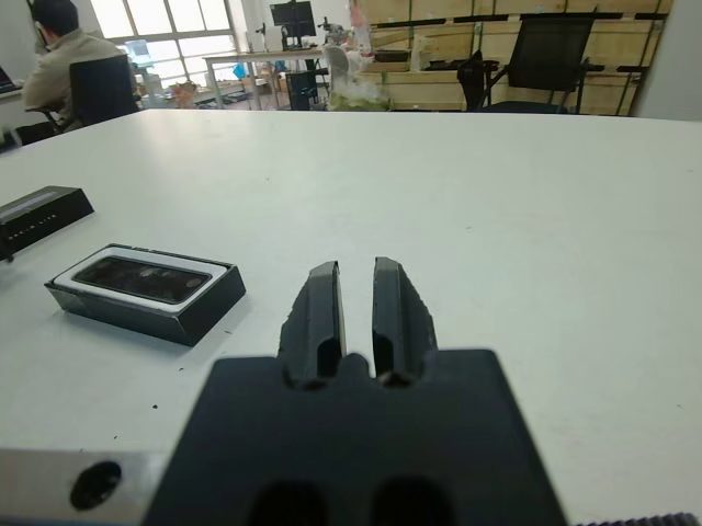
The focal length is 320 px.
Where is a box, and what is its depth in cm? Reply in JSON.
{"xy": [183, 326], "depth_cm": 16.7}
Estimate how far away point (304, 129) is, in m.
0.576
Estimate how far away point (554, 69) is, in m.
1.984
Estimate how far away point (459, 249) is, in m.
0.234
